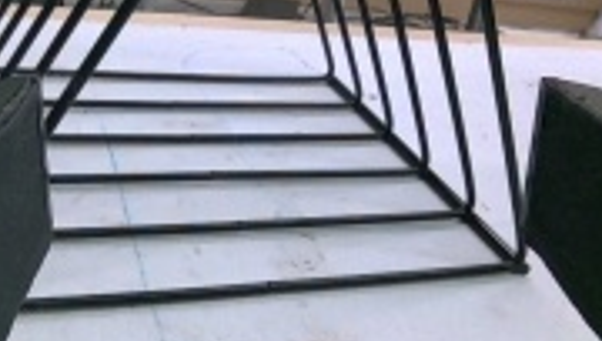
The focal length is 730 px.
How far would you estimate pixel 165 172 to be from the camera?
27.7 cm

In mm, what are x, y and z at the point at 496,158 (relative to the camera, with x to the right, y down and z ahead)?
(89, -6, 347)

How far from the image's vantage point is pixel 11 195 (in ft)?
0.274

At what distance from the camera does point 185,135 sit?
1.006ft

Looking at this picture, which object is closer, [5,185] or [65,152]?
[5,185]

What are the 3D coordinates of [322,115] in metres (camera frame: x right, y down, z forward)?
(0.010, -0.027, 0.353)

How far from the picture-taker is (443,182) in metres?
0.306

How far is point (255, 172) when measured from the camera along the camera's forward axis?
0.288 m

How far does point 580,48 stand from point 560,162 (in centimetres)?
47.7

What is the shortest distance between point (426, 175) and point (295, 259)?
0.291 feet

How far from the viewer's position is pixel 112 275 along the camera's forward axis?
0.221 m

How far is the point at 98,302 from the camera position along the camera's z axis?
0.208 m

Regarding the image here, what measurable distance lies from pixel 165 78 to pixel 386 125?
0.109m

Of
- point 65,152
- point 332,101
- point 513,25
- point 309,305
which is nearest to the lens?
point 309,305

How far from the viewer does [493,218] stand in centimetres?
29.9

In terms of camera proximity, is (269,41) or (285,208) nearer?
(285,208)

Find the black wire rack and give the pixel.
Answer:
[262, 25]
